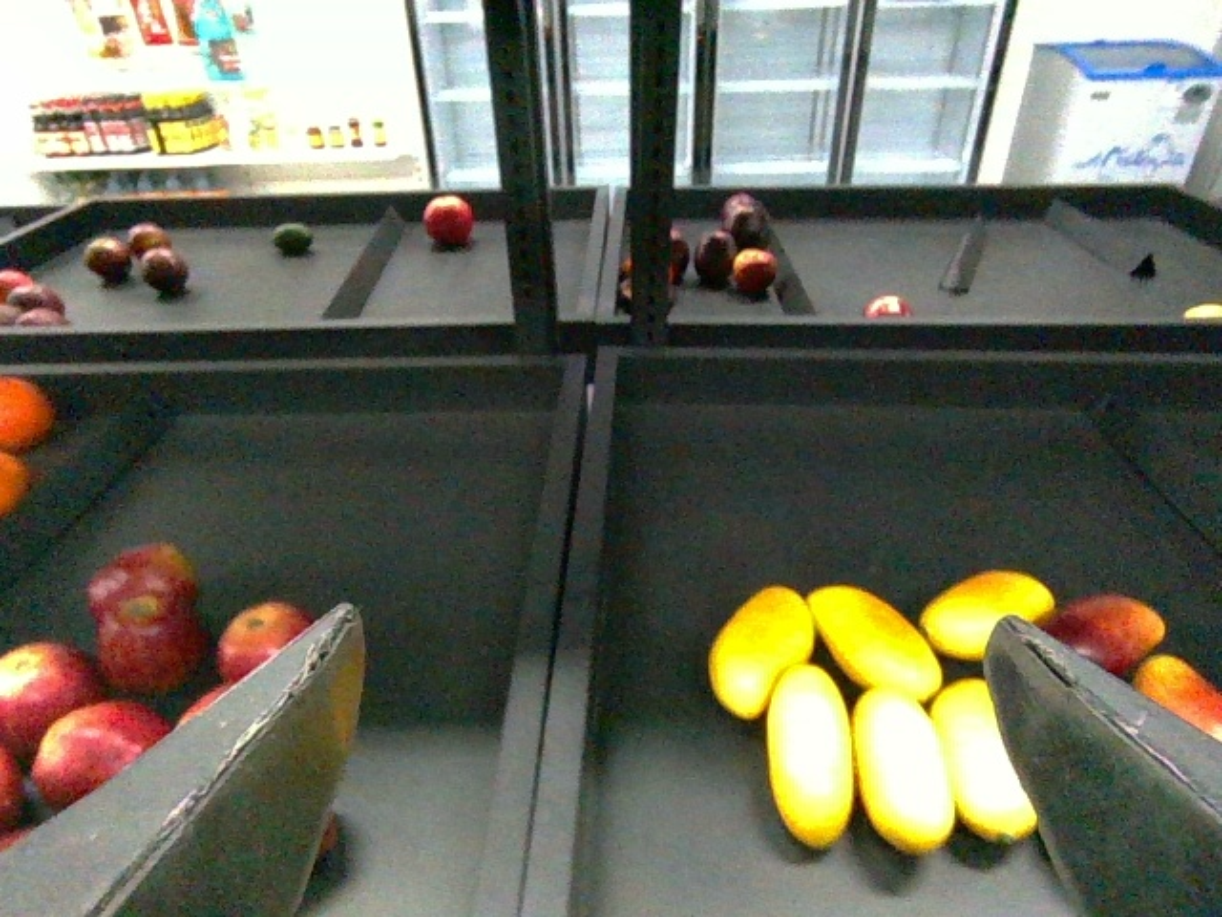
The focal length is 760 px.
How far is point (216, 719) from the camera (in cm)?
7.5
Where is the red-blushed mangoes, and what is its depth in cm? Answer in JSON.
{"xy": [1108, 633], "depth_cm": 56.4}
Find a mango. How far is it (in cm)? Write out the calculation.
Pixel: (812, 755)
Edge pixels: (768, 758), (852, 754)
Span in pixels = √((852 - 768)² + (758 - 754)²) = 84 px
Real span ≈ 5.3 cm
Distance = focal length × real span / span in pixels = 760 × 5.3 / 84 = 48.0 cm
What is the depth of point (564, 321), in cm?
90.4
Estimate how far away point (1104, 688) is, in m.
0.08
